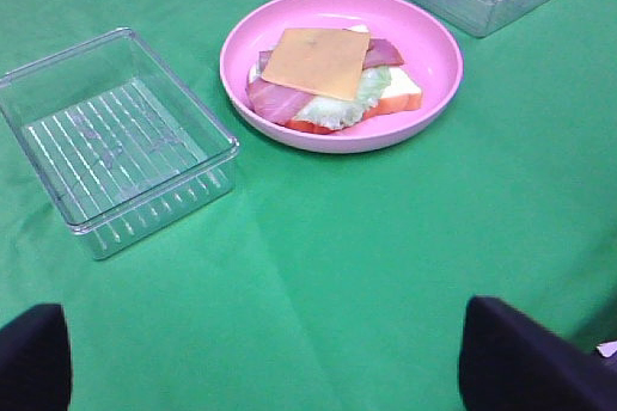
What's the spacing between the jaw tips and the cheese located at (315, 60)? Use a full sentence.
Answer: The cheese located at (315, 60) lies roughly 41.9 cm from the fingertips.
